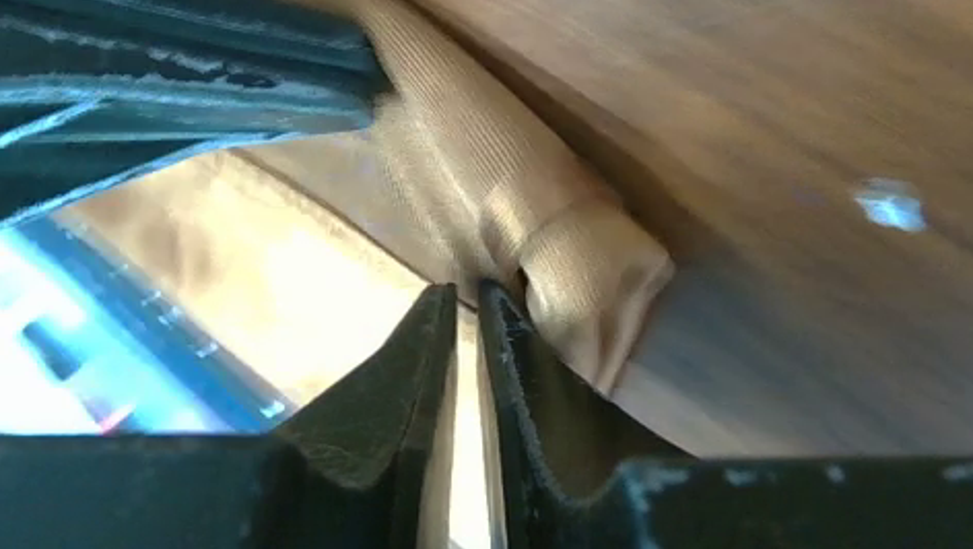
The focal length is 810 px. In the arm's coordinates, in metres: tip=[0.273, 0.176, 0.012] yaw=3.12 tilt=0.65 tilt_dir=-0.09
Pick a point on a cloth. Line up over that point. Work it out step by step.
Cloth: at (473, 190)
Spot straight below the gripper: (486, 278)
Offset right in the picture ≈ 0.004 m
Offset up in the picture ≈ 0.035 m
Picture right, in the arm's axes = (cos(yaw), sin(yaw)) = (cos(3.12), sin(3.12)) = (-1.000, 0.022)
Picture up, in the arm's axes = (-sin(yaw), cos(yaw)) = (-0.022, -1.000)
Move = offset right × picture right + offset up × picture up = 0.004 × (-1.000, 0.022) + 0.035 × (-0.022, -1.000) = (-0.005, -0.035) m
Target = tip + move = (0.273, 0.176) + (-0.005, -0.035) = (0.268, 0.141) m
Length of the move = √((-0.005)² + (-0.035)²) = 0.035 m
Lined up before the move (within 0.02 m)? 0.035 ≥ 0.02, so no
